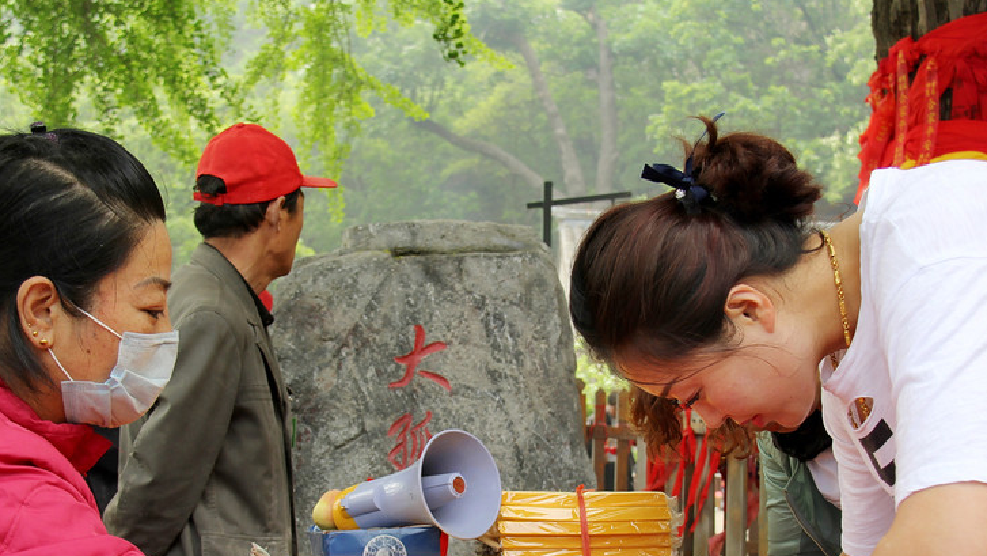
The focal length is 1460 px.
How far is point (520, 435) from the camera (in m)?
3.158
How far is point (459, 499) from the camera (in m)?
1.945
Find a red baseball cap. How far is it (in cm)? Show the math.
Pixel: (253, 166)
Opposite edges: (198, 159), (336, 182)
Apparent size = sqrt((336 - 198)^2 + (182 - 159)^2) = 140 px
Physical size ≈ 25.0 cm
Distance = focal length * physical size / apparent size = 1460 * 25.0 / 140 = 260.7 cm
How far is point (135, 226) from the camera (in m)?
1.335
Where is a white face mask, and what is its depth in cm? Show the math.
Pixel: (122, 379)
Opposite edges: (68, 422), (177, 337)
Apparent size = sqrt((177 - 68)^2 + (422 - 337)^2) = 138 px
Physical size ≈ 12.8 cm
Distance = focal length * physical size / apparent size = 1460 * 12.8 / 138 = 135.4 cm
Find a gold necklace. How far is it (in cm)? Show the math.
Pixel: (849, 337)
Opposite edges: (827, 233), (862, 424)
Apparent size = sqrt((862 - 827)^2 + (424 - 233)^2) = 194 px
Physical size ≈ 18.3 cm
Distance = focal length * physical size / apparent size = 1460 * 18.3 / 194 = 137.7 cm
